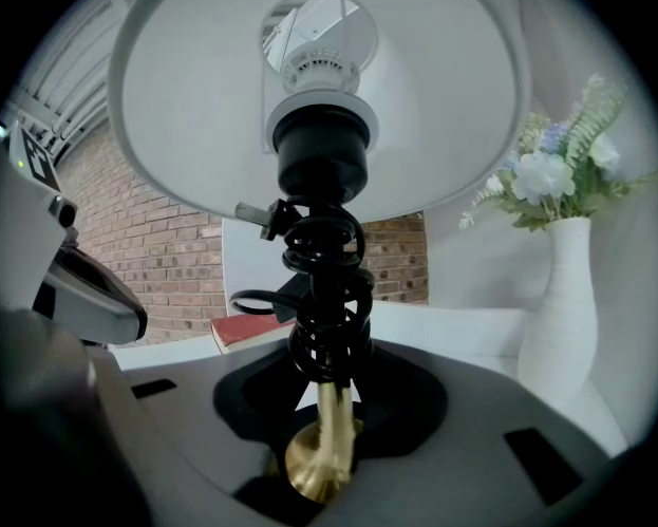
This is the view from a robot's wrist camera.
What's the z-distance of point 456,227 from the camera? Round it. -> 0.54m.
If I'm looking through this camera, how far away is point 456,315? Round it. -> 0.22m.
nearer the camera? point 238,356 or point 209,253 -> Point 238,356.
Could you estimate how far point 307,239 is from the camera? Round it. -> 0.07m.
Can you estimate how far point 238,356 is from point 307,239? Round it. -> 0.07m.
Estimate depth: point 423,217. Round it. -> 0.72m.
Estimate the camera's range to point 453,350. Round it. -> 0.22m.
